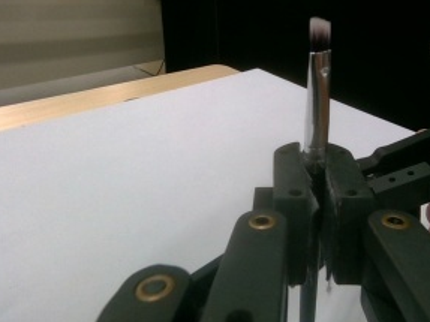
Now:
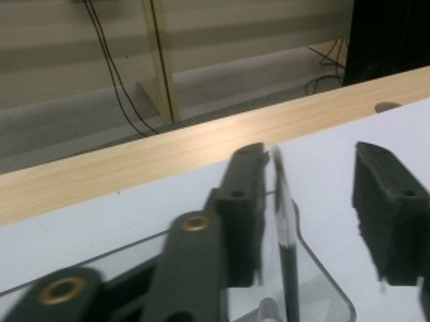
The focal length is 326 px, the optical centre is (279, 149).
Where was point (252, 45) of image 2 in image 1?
[60, 65]
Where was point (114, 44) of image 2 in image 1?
out of view
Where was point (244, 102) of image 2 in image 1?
hidden
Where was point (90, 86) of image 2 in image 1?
out of view
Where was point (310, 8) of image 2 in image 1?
[126, 27]
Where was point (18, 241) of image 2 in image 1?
out of view
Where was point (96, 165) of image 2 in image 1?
out of view
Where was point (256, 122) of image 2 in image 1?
out of view
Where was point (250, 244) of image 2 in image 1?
on the gripper
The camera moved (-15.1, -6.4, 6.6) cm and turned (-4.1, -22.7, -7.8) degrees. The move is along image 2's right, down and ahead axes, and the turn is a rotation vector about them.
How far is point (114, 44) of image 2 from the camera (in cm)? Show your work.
Match in image 1: out of view, so can't triangulate
Depth ≈ 118.1 cm
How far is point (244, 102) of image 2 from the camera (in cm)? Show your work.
Match in image 1: hidden, so can't triangulate
Depth ≈ 171.3 cm
